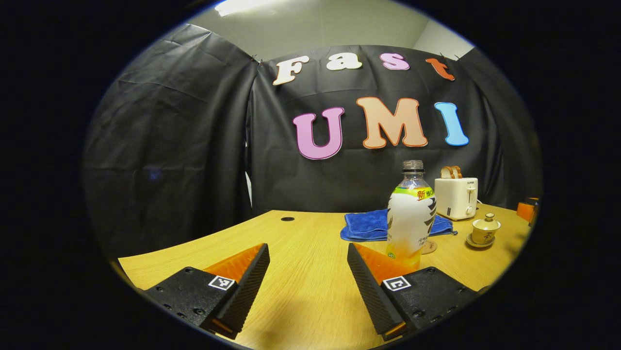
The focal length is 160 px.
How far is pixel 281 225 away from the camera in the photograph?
51.5 centimetres

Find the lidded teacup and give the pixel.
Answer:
(485, 229)

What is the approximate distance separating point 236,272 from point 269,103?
3.465 feet

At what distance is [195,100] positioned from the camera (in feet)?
1.793

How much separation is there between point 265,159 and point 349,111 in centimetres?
55.1

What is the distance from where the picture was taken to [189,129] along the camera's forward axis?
1.764 ft

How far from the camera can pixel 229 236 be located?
0.377 m

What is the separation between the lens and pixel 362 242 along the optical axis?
1.123ft

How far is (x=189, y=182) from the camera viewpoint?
1.757 ft

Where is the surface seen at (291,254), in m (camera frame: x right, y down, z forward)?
(-0.045, 0.192, 0.300)

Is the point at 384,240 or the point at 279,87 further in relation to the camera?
the point at 279,87

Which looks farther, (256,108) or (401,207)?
(256,108)

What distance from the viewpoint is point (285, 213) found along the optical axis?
2.245ft

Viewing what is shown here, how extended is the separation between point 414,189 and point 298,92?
0.989 m

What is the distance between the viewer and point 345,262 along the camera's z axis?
257mm

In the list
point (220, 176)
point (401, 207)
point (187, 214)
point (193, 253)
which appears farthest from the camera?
point (220, 176)

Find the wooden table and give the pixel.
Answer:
(301, 301)

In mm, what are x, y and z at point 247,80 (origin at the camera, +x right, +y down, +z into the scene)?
(-461, -783, 848)

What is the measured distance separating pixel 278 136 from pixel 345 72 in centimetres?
65.5

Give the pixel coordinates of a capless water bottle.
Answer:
(410, 214)
